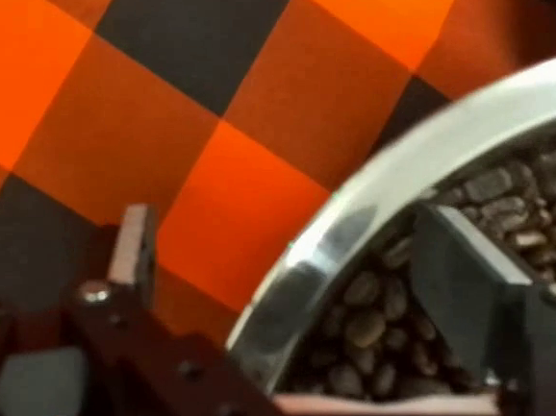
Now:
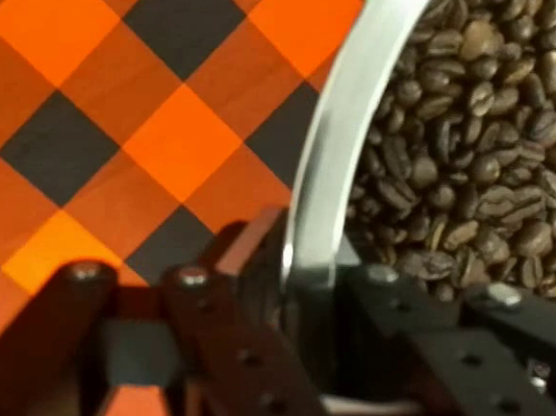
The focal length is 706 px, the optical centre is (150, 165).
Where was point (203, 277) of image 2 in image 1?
on the gripper
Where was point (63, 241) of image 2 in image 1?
out of view
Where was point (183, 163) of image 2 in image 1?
out of view
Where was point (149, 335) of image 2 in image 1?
on the gripper
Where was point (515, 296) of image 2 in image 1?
on the gripper
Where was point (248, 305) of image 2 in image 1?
on the gripper
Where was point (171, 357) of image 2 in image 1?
on the gripper
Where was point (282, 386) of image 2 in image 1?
on the gripper
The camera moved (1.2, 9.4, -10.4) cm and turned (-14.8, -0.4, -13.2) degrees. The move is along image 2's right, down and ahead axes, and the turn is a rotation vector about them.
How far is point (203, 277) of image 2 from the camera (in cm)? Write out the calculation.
In image 1: it moves with the camera, so can't triangulate
Estimated depth: about 12.5 cm
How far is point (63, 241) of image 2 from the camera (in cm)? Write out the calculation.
In image 1: out of view, so can't triangulate
Estimated depth: about 33.0 cm
